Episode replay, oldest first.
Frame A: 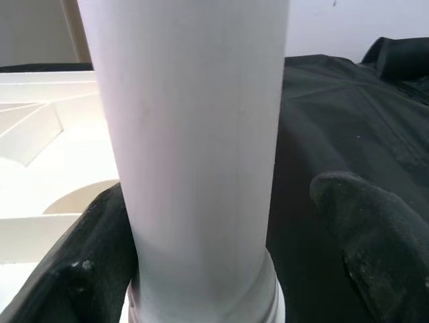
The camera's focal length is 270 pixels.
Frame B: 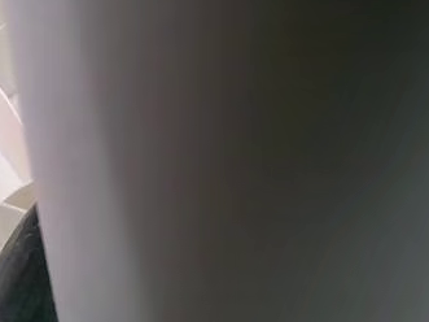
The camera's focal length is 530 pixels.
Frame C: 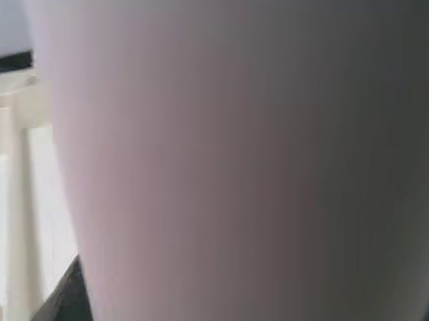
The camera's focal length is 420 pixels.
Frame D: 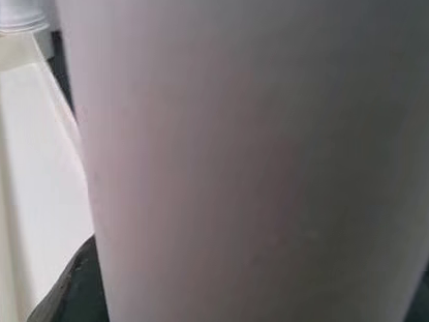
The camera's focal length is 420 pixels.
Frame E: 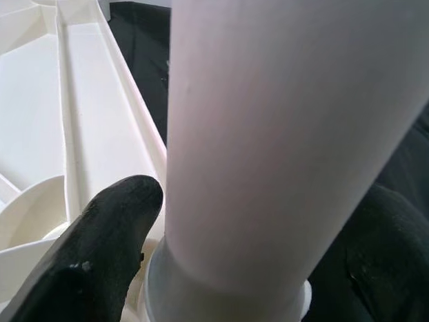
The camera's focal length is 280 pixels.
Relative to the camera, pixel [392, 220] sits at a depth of 6.7 centimetres.
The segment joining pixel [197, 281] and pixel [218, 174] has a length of 3.3 centimetres.
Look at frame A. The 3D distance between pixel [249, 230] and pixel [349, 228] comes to 3.3 centimetres.
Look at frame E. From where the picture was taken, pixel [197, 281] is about 7.2 centimetres away.
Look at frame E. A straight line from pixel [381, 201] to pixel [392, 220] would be 0.6 centimetres long.
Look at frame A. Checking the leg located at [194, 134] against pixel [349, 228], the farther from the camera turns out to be pixel [349, 228].
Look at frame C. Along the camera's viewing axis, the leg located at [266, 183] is 4.9 centimetres out.
